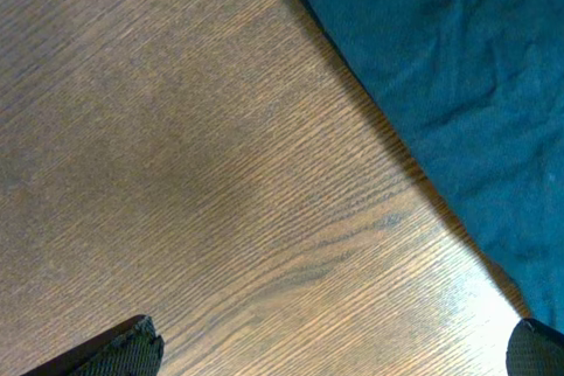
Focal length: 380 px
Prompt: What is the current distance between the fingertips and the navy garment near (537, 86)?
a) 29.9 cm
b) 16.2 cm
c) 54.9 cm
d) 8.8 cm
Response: b)

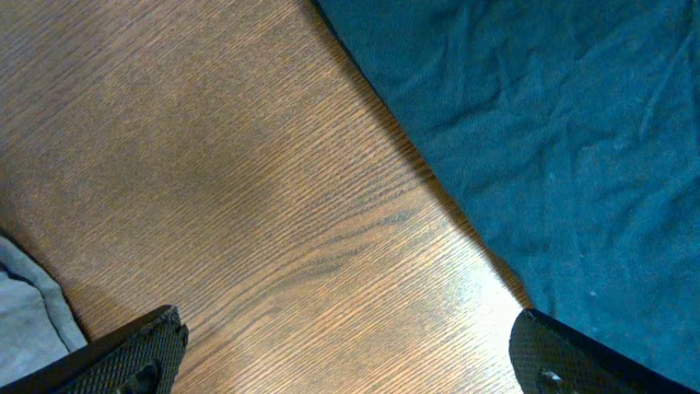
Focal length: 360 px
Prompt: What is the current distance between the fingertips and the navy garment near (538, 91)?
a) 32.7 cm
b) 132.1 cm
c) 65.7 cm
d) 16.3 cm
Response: d)

